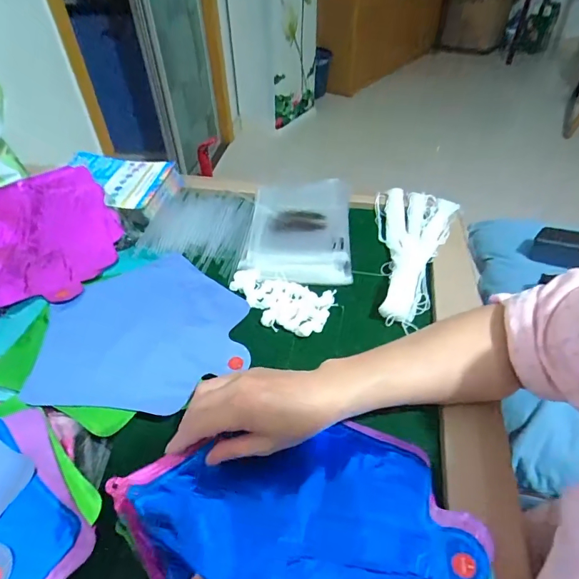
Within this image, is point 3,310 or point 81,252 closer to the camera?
point 3,310

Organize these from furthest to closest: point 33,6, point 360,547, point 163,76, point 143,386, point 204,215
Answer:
1. point 163,76
2. point 33,6
3. point 204,215
4. point 143,386
5. point 360,547

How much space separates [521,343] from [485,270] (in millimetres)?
495

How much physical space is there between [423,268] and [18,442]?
0.479m

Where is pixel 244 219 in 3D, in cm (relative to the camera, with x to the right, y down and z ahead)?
(-7.0, -10.8, 62.9)

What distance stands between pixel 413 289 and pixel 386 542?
0.283 metres

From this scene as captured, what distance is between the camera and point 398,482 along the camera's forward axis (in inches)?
13.46

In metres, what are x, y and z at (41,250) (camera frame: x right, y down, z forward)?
(-0.347, -0.054, 0.562)

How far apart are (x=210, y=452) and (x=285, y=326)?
17.6cm

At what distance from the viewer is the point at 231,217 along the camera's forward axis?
635 mm

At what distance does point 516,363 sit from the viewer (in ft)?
1.108

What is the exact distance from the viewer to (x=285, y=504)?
333mm

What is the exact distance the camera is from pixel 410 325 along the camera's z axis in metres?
0.471

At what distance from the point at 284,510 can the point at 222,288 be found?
0.256m

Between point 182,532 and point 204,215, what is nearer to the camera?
point 182,532

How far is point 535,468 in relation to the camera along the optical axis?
536 millimetres

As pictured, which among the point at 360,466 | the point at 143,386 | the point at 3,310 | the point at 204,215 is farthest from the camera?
the point at 204,215

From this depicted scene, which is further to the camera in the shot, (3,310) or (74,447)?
(3,310)

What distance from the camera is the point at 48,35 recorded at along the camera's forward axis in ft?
4.340

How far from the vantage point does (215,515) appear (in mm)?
328

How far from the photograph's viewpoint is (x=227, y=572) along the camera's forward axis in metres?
0.299

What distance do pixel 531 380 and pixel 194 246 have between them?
0.441m

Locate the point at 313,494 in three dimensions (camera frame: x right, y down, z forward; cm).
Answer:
(2.0, 17.2, 33.8)
